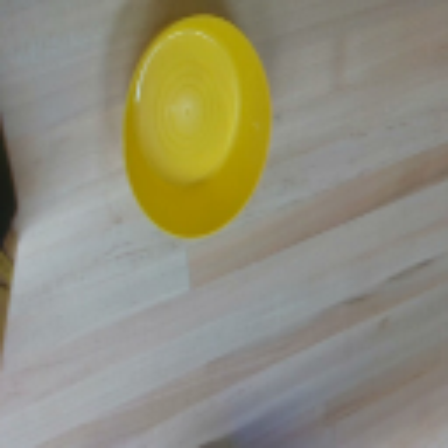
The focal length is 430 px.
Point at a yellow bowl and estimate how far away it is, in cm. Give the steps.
Position in the image: (197, 124)
Endpoints: (124, 126), (267, 126)
Size in pixels = 267 − 124 = 143 px
Real size ≈ 11.4 cm
Distance = focal length × real size / size in pixels = 430 × 11.4 / 143 = 34.3 cm
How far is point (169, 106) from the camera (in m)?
0.340
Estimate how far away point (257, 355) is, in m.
0.471
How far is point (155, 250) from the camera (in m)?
0.385
